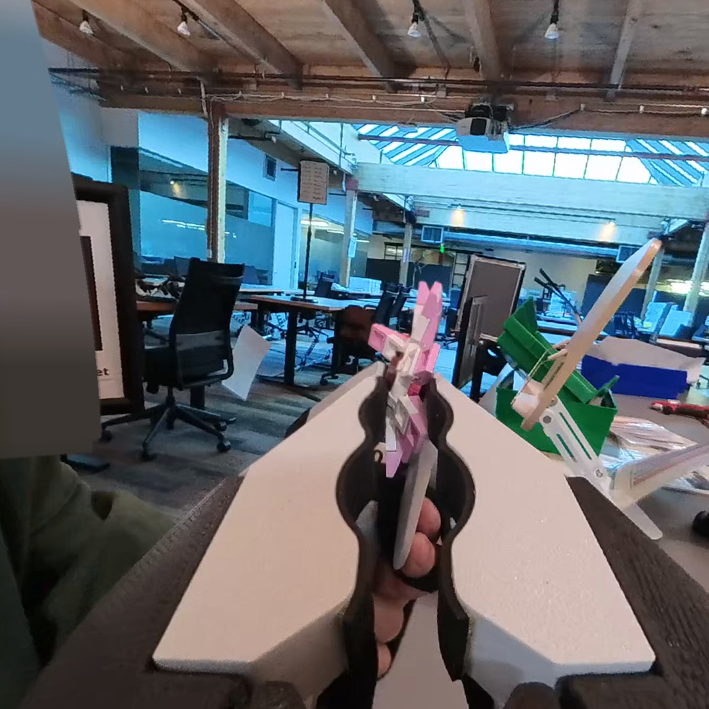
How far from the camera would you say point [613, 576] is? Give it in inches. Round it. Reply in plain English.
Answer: Along the camera's viewing axis, point [613, 576] is 3 inches out.
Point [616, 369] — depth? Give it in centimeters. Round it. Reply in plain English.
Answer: From the viewpoint of this photo, point [616, 369] is 155 centimeters away.
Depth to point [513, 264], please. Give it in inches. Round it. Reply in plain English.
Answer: From where the picture was taken, point [513, 264] is about 76 inches away.
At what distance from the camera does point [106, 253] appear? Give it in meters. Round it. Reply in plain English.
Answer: From the lens, point [106, 253] is about 0.74 meters away.
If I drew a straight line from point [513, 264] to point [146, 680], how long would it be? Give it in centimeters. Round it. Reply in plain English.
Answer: Measured point to point, point [513, 264] and point [146, 680] are 202 centimeters apart.
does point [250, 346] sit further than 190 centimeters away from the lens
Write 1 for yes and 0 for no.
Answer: 1
